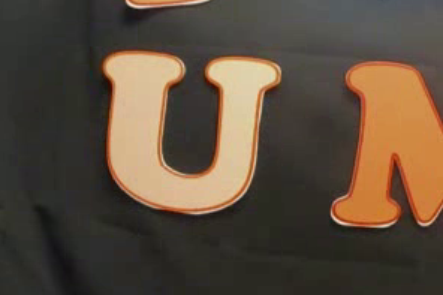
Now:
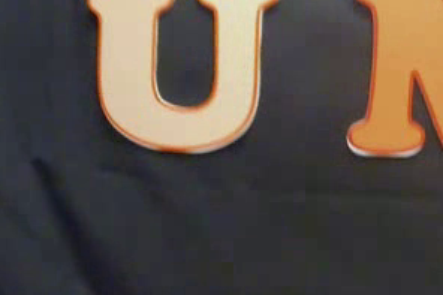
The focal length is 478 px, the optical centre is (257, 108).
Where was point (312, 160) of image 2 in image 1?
[298, 227]
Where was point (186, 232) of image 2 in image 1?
[176, 284]
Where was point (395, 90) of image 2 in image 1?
[377, 170]
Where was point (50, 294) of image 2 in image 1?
out of view
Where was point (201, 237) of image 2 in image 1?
[190, 289]
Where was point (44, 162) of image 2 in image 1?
[46, 210]
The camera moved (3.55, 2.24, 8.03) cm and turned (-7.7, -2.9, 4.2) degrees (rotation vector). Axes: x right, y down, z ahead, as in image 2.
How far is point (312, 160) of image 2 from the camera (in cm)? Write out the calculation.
In image 1: (298, 227)
Lens distortion: too large to triangulate
Depth by eye ~ 67.8 cm
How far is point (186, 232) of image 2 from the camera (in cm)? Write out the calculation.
In image 1: (176, 284)
Lens distortion: too large to triangulate
Depth by eye ~ 73.0 cm
